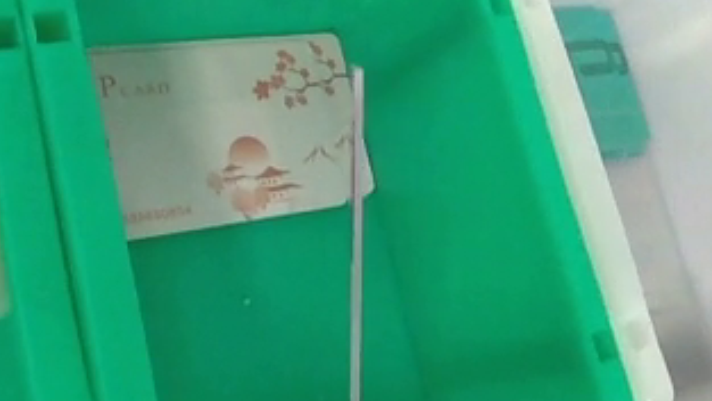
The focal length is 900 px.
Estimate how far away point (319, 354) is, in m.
0.26
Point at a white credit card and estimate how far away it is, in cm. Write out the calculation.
Position in the image: (226, 128)
Edge pixels: (215, 41), (239, 221)
Apparent size = sqrt((239 - 215)^2 + (221 - 41)^2) = 182 px
Actual size: about 5.5 cm
Depth = focal length * actual size / apparent size = 900 * 5.5 / 182 = 27.2 cm
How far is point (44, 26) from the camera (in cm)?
17.5
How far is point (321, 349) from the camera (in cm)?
26.2
